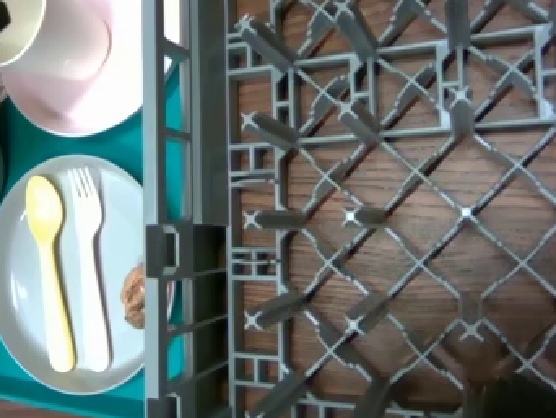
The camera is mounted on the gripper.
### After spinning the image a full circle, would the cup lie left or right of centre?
left

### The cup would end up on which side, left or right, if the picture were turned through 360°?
left

